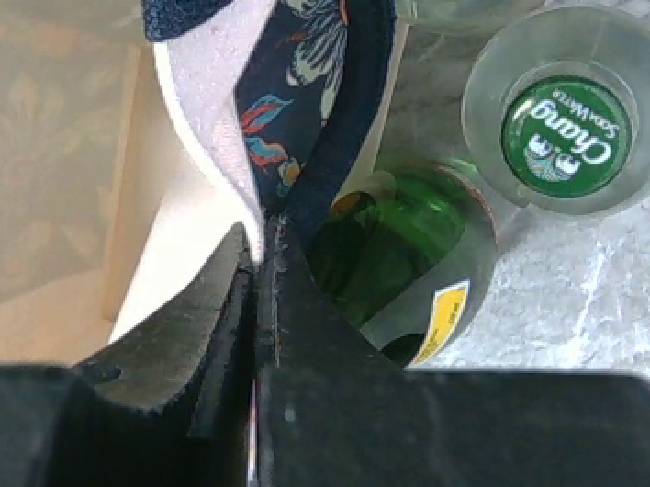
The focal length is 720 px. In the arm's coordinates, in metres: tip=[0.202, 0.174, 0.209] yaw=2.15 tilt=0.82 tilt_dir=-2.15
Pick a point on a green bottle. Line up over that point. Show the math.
Green bottle: pixel (403, 256)
Spot straight below the gripper: (457, 133)
Offset right in the image: about 0.004 m
Offset up in the image: about -0.030 m
Image right, in the arm's axes = (cos(yaw), sin(yaw)) = (cos(2.15), sin(2.15)) = (-0.547, 0.837)
Image up, in the arm's axes = (-sin(yaw), cos(yaw)) = (-0.837, -0.547)
Move = offset right * image right + offset up * image up = 0.004 * (-0.547, 0.837) + (-0.030) * (-0.837, -0.547) = (0.023, 0.020) m
Goal = tip + move = (0.202, 0.174) + (0.023, 0.020) = (0.225, 0.194) m
Distance to move = sqrt(0.023^2 + 0.020^2) = 0.030 m
Lined up before moving (within 0.02 m)? 0.030 >= 0.02, so no
